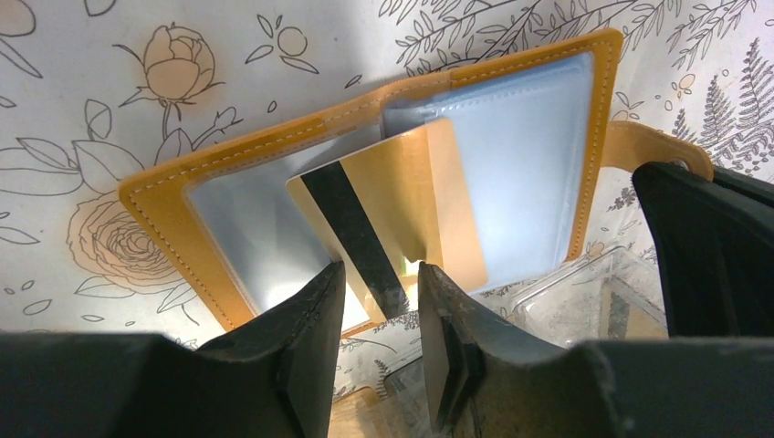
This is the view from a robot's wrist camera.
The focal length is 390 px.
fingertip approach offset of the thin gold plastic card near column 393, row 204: 1 centimetre
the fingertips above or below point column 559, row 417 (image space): above
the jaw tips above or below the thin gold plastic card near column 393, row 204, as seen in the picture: below
